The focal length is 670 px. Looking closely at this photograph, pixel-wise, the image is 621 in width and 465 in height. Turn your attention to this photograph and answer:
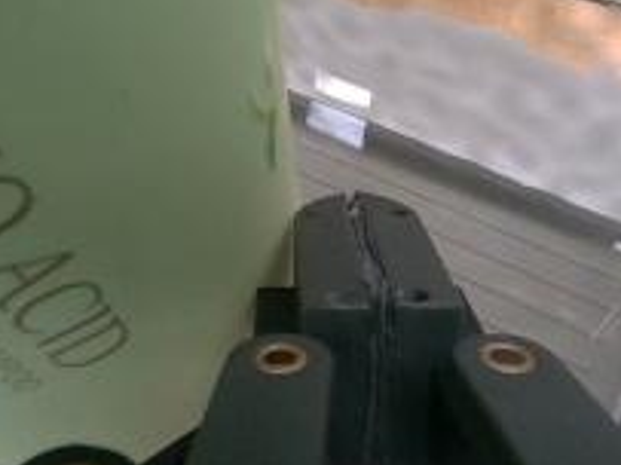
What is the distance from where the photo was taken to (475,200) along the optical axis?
0.210 m

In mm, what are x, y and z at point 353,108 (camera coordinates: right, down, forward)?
(14, -42, 227)

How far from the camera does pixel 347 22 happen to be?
7.73 inches

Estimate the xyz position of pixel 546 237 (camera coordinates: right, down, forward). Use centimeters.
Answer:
(7.1, 0.1, 20.2)

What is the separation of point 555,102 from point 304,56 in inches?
3.23

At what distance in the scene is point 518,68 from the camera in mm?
178

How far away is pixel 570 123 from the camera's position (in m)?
0.183

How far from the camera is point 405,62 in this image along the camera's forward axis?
19.7 centimetres

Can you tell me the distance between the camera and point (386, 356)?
3.22 inches

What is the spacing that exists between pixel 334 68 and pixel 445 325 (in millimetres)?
149

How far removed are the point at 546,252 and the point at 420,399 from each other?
13.1 cm

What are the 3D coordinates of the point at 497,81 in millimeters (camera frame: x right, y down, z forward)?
(52, -42, 185)

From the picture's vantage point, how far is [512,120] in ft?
0.635

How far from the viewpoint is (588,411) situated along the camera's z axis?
0.210 ft

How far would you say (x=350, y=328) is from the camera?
8.2 centimetres

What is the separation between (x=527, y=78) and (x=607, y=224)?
5.5cm

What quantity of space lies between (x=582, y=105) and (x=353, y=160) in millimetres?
73
